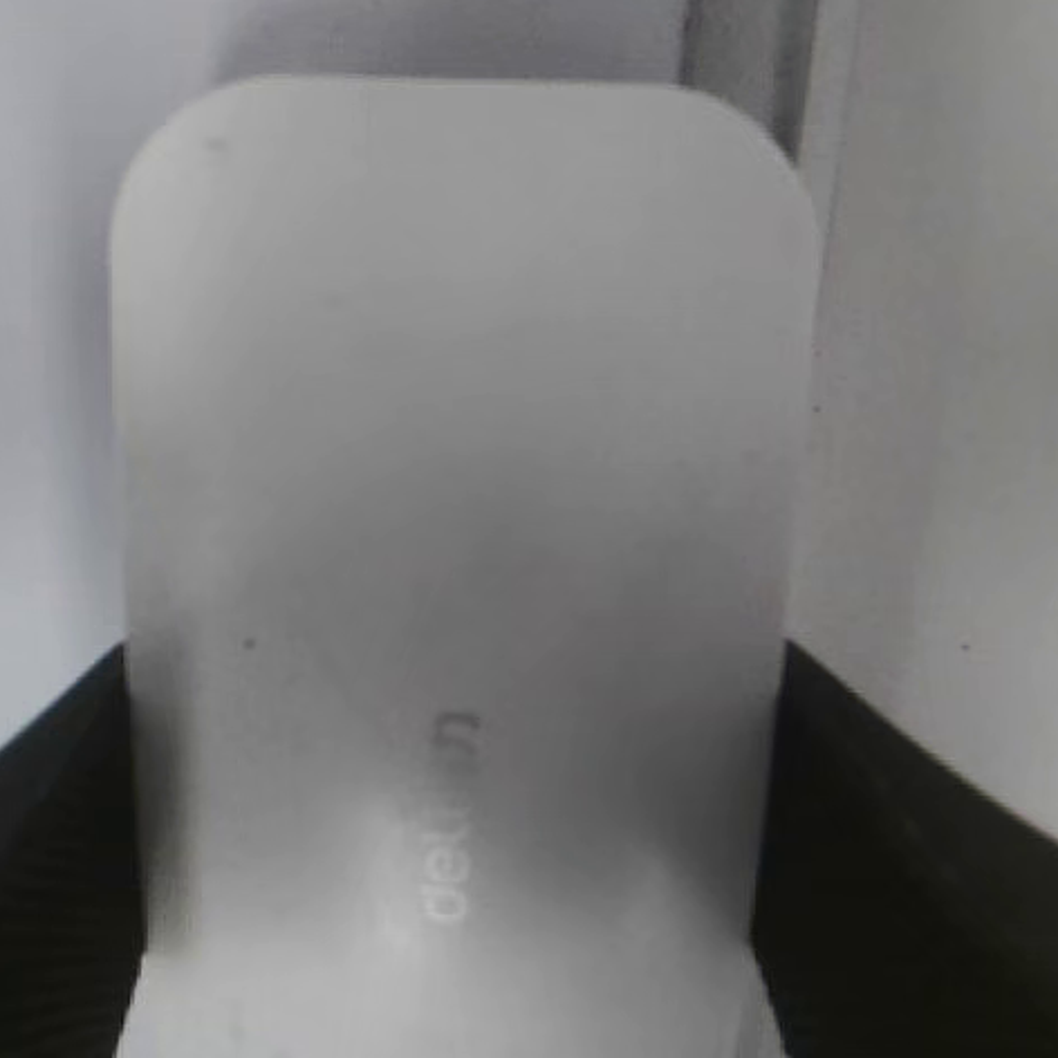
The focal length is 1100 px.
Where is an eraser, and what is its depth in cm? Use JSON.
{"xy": [453, 498], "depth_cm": 9.5}
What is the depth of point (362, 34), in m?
0.124
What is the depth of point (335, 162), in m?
0.091
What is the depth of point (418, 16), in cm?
12.3
